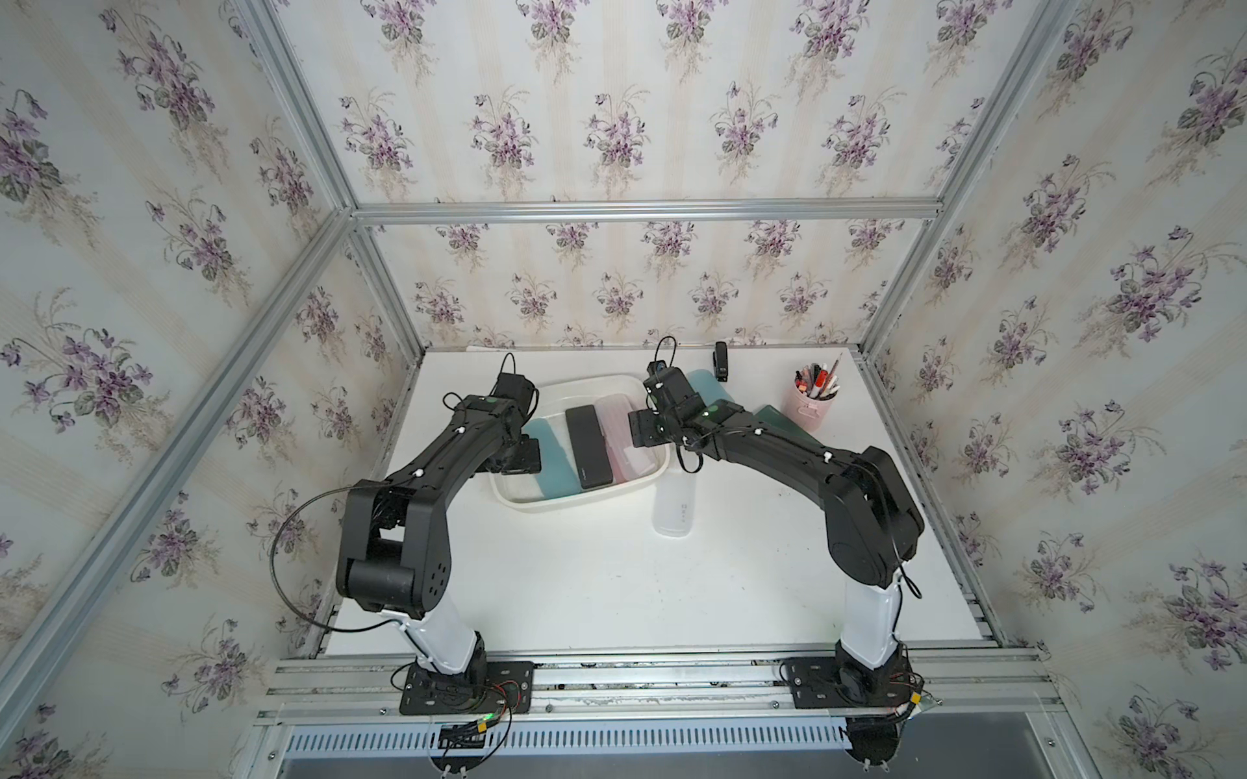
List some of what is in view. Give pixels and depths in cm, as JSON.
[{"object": "pink pen cup", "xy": [815, 387], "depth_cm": 101.1}, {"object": "aluminium rail frame", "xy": [984, 714], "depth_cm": 76.1}, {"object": "small black device", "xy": [721, 358], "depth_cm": 118.4}]
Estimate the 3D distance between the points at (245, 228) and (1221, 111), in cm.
128.6
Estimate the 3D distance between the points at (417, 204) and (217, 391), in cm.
51.9
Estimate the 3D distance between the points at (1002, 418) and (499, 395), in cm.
89.2
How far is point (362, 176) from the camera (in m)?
0.918
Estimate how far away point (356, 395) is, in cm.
99.7
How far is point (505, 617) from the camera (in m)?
0.955
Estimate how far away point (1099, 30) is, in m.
0.683
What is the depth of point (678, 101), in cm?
84.7
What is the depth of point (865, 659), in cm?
63.0
